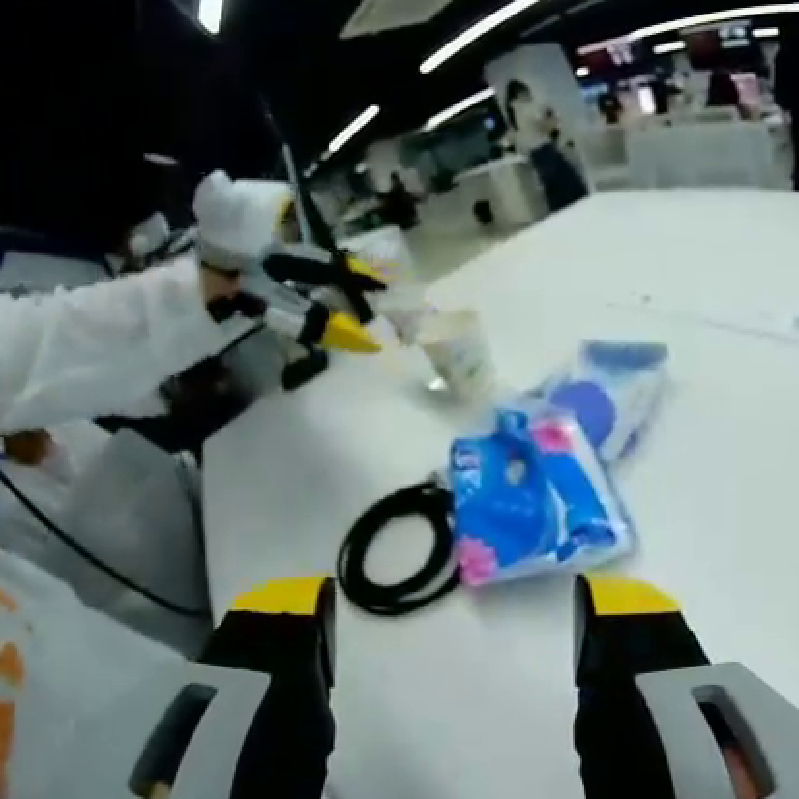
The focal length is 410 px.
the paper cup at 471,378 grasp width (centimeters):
5.5
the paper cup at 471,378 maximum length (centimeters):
9.7
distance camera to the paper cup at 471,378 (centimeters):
41.4
